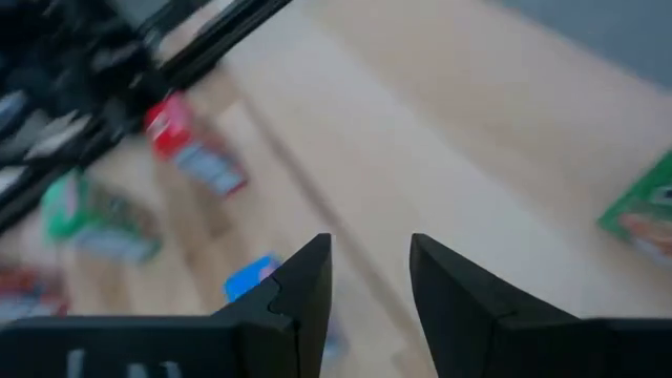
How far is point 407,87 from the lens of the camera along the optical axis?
0.441 metres

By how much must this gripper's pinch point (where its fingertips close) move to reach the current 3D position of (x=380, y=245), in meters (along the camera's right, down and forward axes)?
(0.033, 0.040, 0.258)

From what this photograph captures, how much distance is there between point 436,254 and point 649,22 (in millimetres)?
477

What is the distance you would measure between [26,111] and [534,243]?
52.7cm

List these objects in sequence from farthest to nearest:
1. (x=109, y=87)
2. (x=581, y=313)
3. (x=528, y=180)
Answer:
1. (x=109, y=87)
2. (x=528, y=180)
3. (x=581, y=313)

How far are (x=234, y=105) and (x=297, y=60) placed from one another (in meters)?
0.121

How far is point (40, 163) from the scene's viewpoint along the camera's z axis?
0.571m

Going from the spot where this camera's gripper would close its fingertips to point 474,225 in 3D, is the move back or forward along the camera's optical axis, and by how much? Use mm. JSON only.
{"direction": "forward", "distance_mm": 236}

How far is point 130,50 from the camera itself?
387mm

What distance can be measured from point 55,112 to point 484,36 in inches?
20.09

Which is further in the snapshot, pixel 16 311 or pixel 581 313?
pixel 16 311

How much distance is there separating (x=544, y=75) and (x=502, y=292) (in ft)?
1.341

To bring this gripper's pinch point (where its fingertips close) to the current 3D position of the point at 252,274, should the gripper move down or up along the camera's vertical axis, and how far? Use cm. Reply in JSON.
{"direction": "down", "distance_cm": 4.6}

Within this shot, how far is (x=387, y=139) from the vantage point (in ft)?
1.374

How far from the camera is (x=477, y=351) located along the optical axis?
64 mm

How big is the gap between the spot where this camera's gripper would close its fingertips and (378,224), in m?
0.271

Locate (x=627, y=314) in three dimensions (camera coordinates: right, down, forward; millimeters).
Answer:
(236, 102, 277)

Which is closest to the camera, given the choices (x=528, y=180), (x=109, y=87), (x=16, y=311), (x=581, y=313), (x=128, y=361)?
(x=128, y=361)

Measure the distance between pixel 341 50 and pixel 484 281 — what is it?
49.2 centimetres

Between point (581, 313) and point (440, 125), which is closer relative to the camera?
point (581, 313)

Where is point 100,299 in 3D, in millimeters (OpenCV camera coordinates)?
(-330, 149, 462)

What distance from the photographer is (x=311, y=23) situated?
0.553 metres

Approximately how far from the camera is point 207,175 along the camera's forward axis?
1.367 feet

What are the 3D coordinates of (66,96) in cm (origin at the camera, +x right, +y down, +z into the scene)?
(-28.2, -9.8, 34.6)

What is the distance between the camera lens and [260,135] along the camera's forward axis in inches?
19.24

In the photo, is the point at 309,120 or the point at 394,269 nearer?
the point at 394,269

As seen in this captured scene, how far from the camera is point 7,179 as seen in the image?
60.5 cm
